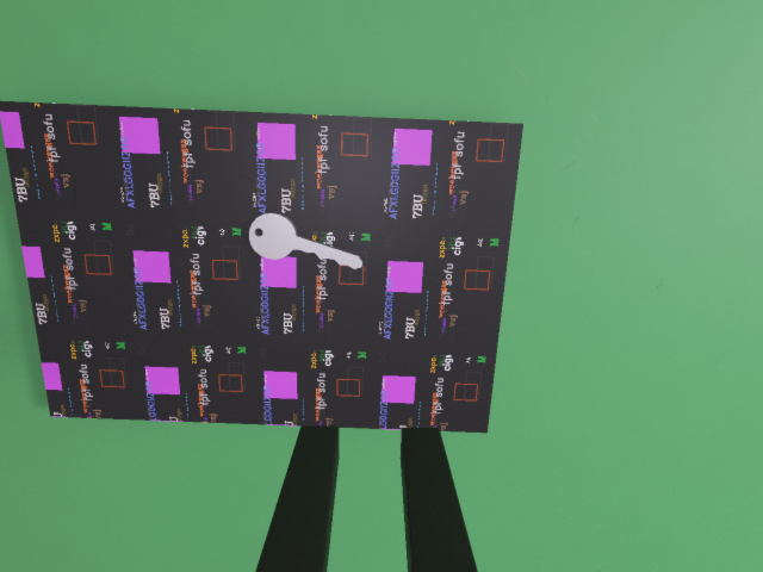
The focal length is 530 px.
TCP to the book at column 243, row 321 along tool axis (millimetres) = 130
offset from gripper axis to the key at column 287, row 240 (millimetres) = 40 to the left, 21 up
distance, fingertips to pixel column 203, row 302 (millimetres) = 156
the book at column 243, row 321 L/R of the fingertips = left
